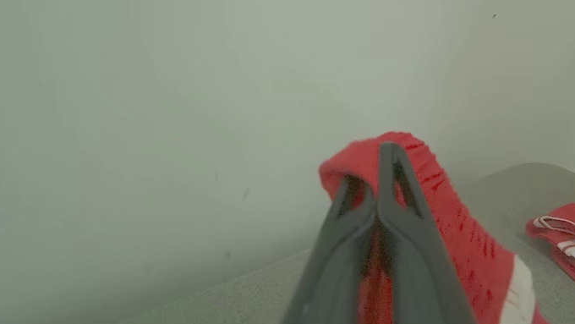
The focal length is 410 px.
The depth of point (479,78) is 62.6 centimeters.
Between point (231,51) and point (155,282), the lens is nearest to point (231,51).
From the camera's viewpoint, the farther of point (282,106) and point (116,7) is point (282,106).
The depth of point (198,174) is 49.6 centimeters.
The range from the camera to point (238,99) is 47.1 centimeters.
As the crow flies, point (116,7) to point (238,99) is 14.4 centimeters.
